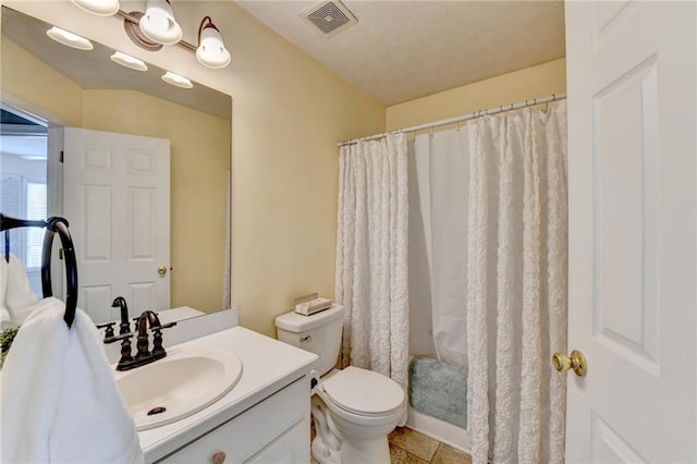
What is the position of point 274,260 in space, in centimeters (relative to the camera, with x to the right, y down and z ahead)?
(-42, 16, 156)

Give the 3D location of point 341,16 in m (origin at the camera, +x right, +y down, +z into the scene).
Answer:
(-0.04, -1.11, 1.42)

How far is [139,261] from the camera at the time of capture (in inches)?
42.5

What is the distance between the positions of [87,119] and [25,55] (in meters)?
0.20

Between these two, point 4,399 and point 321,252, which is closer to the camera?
point 4,399

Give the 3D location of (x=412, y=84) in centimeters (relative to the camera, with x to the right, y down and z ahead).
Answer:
(49, -113, 210)

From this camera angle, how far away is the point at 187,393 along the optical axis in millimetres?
966

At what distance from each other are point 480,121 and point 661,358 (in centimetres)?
125

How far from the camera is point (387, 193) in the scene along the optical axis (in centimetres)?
175

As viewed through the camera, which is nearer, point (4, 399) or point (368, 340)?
point (4, 399)

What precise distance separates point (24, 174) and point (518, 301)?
6.43 ft

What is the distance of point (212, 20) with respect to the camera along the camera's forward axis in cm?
127

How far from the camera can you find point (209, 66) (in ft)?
3.92

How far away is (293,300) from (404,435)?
1072 mm

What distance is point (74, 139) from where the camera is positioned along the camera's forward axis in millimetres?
921

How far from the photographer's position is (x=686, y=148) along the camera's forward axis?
438 mm

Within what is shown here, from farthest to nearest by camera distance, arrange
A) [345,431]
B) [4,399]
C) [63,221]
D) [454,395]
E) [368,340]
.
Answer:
[368,340] > [454,395] > [345,431] > [63,221] > [4,399]

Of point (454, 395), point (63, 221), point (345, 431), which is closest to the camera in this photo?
point (63, 221)

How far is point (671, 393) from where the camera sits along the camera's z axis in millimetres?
458

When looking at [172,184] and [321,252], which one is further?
[321,252]

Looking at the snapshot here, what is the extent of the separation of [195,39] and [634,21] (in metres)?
1.48

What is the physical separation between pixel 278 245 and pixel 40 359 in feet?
3.69

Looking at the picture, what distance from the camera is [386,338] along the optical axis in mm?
1739
